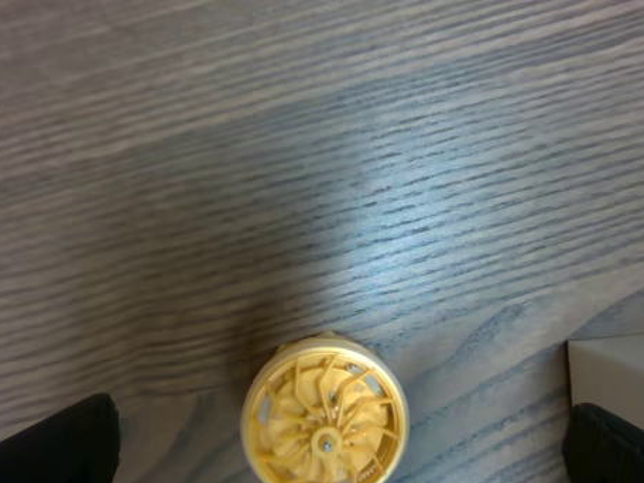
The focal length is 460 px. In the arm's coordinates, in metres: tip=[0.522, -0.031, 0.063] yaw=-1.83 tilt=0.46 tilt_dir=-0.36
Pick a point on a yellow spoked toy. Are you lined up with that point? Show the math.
Yellow spoked toy: pixel (325, 411)
Going straight down, the gripper lands at: (335, 365)
Error right in the image ≈ -0.003 m
Error up in the image ≈ -0.014 m
Image right, in the arm's axes = (cos(yaw), sin(yaw)) = (cos(-1.83), sin(-1.83)) = (-0.256, -0.967)
Image up, in the arm's axes = (-sin(yaw), cos(yaw)) = (0.967, -0.256)
Move = error right × image right + error up × image up = -0.003 × (-0.256, -0.967) + (-0.014) × (0.967, -0.256) = (-0.013, 0.006) m
Target = tip + move = (0.522, -0.031) + (-0.013, 0.006) = (0.509, -0.025) m
Length of the move = √((-0.013)² + 0.006²) = 0.014 m
Lined up (within 0.02 m)? 0.014 < 0.02, so yes
